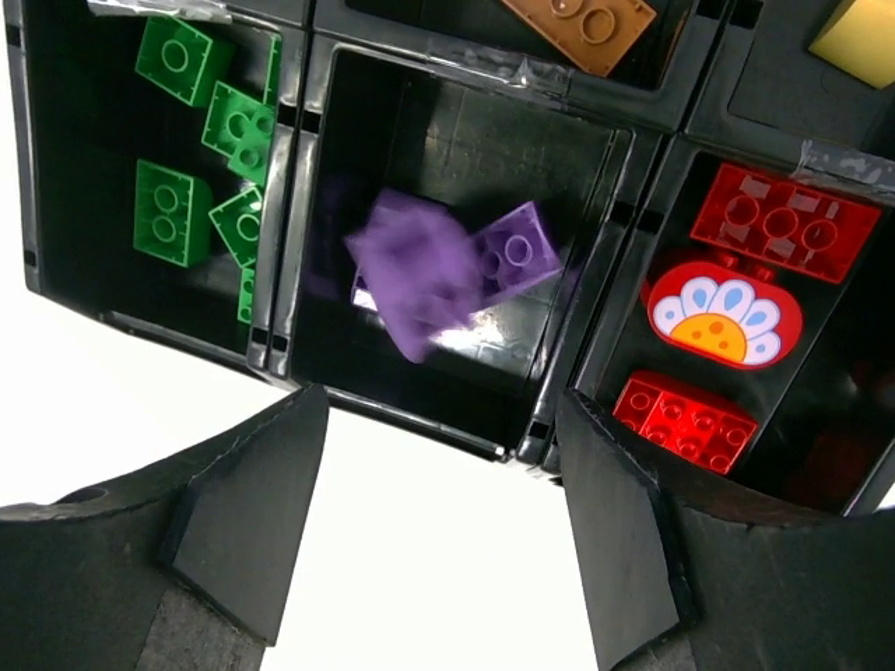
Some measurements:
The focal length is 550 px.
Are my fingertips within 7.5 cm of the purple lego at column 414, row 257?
No
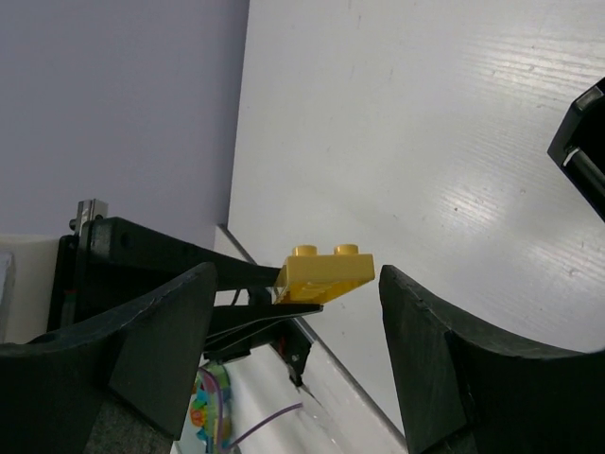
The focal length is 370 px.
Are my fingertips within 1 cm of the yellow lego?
No
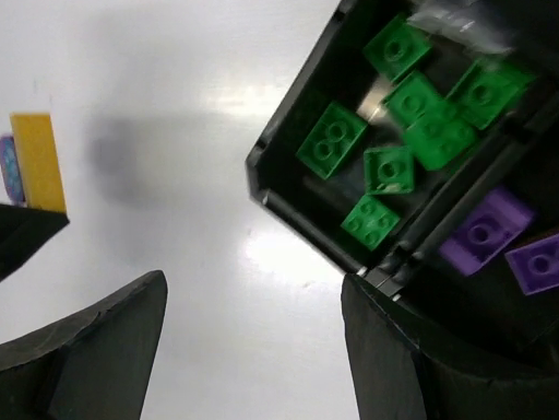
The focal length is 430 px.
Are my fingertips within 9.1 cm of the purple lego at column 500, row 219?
No
